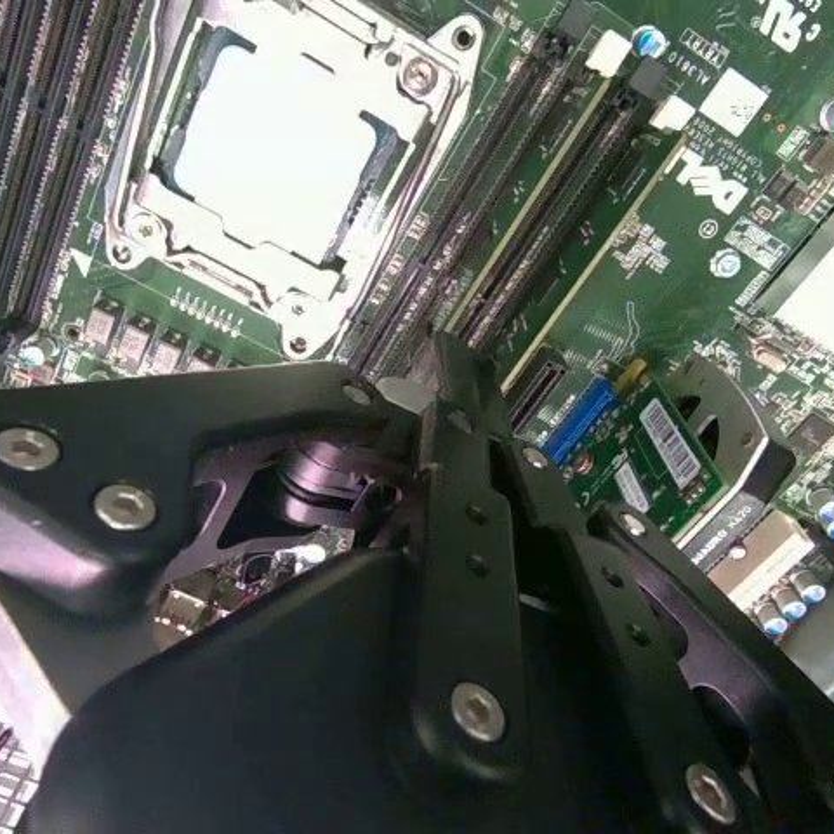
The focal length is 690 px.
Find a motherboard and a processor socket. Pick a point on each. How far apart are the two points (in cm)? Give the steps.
Motherboard: at (681, 209), depth ≈ 18.5 cm
Processor socket: at (292, 129), depth ≈ 17.2 cm
Gap across the image ≈ 10.4 cm
Depth gap = 18.5 - 17.2 = 1.3 cm
Straight-line distance = sqrt(gap across the image^2 + depth gap^2) = sqrt(10.4^2 + 1.3^2) = 10.5 cm
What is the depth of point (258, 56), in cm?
16.5
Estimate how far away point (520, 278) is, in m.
0.19
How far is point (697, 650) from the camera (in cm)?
10.6
